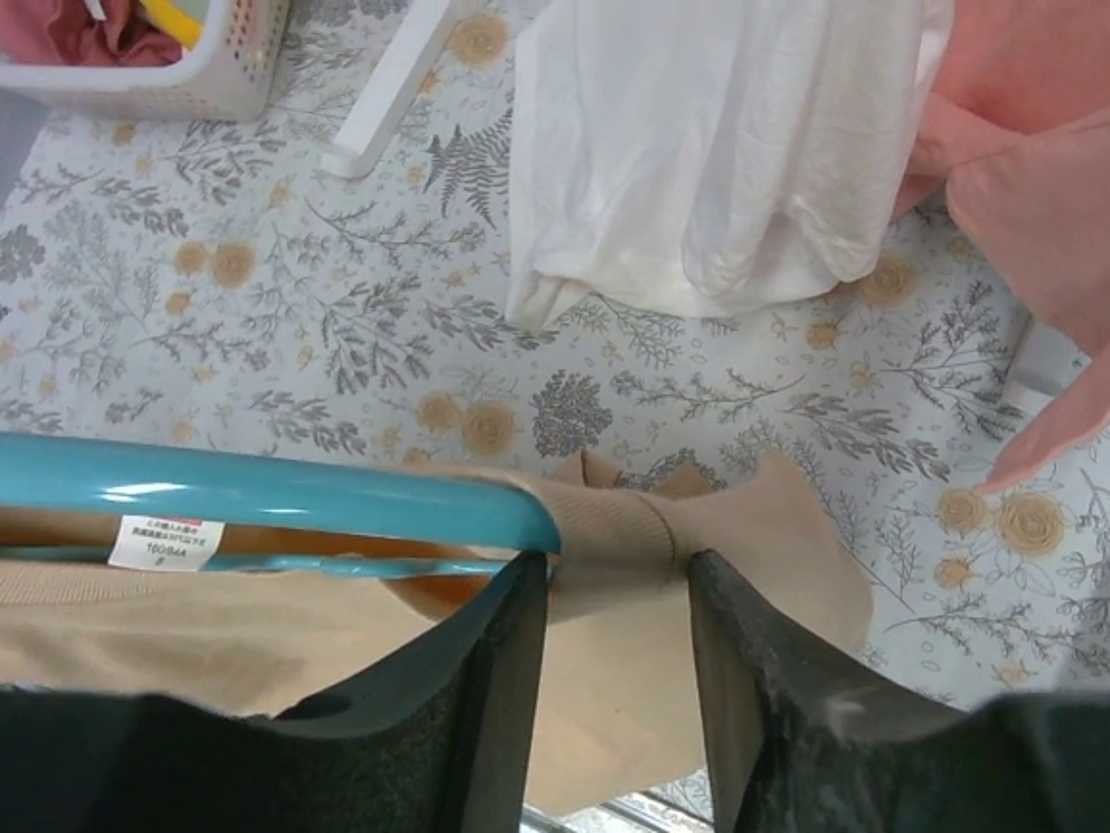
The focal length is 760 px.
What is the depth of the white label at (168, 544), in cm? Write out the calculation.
True size ≈ 2.3 cm
Endpoints: (115, 541), (217, 547)
Size in the image = √((217 − 115)² + (547 − 541)²) = 102 px
Depth = focal length × true size ÷ size in the image = 760 × 2.3 ÷ 102 = 17.1 cm
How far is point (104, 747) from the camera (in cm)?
3.3
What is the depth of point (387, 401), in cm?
55.5
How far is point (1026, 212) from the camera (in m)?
0.32
